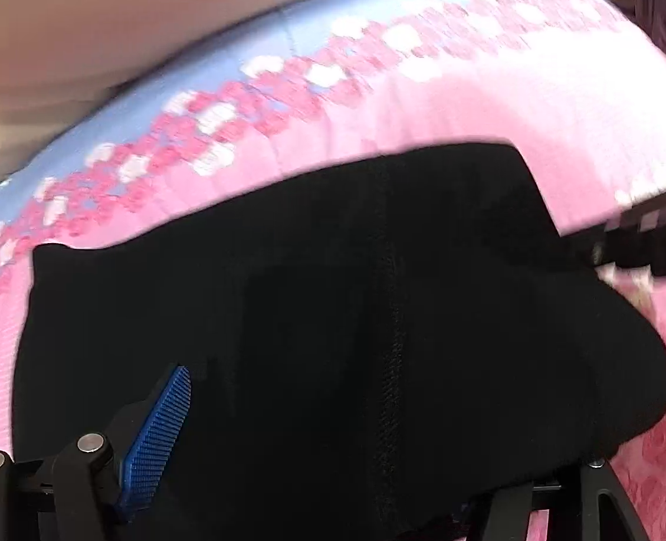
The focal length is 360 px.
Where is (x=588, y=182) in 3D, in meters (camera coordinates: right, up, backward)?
(0.167, 0.057, -0.188)

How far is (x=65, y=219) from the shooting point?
0.272 metres

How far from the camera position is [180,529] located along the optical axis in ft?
0.375

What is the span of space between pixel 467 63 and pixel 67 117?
1.469 feet

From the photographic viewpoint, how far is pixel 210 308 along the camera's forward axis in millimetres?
165

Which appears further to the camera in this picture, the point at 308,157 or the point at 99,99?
the point at 99,99

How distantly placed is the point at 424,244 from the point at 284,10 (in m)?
0.354

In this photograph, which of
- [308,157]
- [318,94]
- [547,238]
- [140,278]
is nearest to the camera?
[547,238]

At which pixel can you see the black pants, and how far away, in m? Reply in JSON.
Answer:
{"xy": [351, 340], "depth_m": 0.140}

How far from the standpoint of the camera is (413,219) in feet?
0.536

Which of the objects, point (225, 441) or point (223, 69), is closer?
point (225, 441)

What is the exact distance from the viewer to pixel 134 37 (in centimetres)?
27.1

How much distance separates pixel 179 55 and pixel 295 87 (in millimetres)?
189

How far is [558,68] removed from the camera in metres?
0.239

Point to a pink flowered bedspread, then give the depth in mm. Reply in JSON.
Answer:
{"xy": [528, 115], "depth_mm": 219}

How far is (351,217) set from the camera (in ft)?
0.569

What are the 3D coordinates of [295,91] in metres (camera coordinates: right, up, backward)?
(-0.028, 0.151, -0.278)

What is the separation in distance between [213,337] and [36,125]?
40.4 cm

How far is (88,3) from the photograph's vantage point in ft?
0.639
